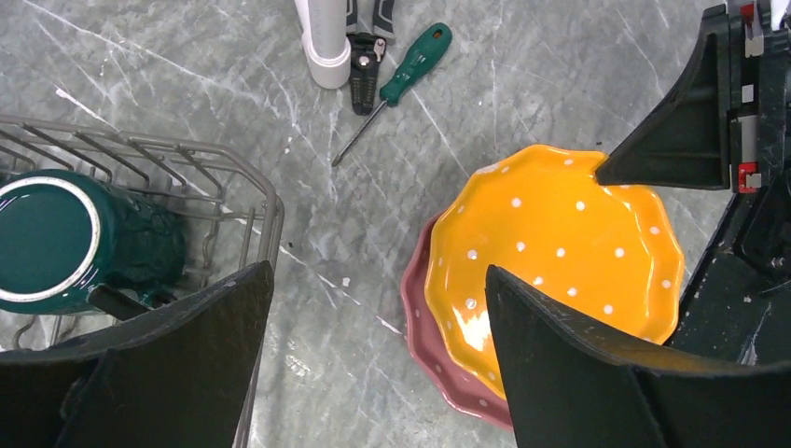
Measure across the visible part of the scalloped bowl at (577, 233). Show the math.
True size ≈ 19.1 cm
Opposite edges: (427, 302), (667, 220)
Size in the image = sqrt((667 - 427)^2 + (302 - 220)^2) = 254 px
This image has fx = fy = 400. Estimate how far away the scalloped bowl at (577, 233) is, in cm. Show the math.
Depth = focal length * true size / size in the image = 400 * 19.1 / 254 = 30.1 cm
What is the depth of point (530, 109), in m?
0.376
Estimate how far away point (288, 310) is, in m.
0.321
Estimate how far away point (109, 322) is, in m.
0.304
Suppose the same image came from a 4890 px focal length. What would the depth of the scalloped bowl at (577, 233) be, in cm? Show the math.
Depth = focal length * true size / size in the image = 4890 * 19.1 / 254 = 367.7 cm
